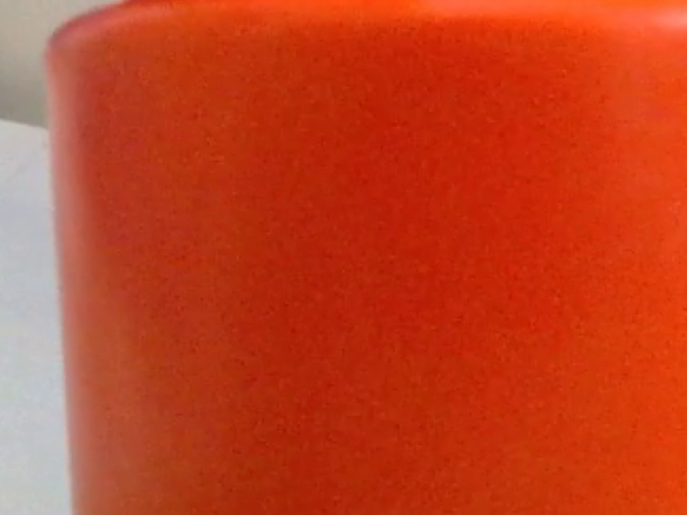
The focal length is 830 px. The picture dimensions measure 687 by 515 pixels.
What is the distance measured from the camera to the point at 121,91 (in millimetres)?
50

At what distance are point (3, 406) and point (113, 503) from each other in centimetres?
43.6

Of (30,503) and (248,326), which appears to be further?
(30,503)

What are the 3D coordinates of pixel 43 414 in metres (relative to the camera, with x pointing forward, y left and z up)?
(0.453, 0.154, -0.081)

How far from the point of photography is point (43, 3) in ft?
2.266

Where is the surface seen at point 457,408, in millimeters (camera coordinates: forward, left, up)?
(47, -7, -9)

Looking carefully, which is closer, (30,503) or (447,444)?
(447,444)

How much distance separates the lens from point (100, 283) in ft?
0.176

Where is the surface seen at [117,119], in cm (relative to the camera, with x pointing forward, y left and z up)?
(5.0, 1.3, 0.8)

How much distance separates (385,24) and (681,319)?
0.024 metres

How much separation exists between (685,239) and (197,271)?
0.028 m

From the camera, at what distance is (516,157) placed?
0.044 meters

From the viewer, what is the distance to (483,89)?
1.73 inches

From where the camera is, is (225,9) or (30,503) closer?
(225,9)

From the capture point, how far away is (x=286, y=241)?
4.7 centimetres

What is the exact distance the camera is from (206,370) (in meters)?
0.050

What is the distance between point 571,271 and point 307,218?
0.015 metres

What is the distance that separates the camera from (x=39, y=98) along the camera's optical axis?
0.737 m

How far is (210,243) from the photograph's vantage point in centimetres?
4.9

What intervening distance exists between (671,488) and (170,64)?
1.50 inches
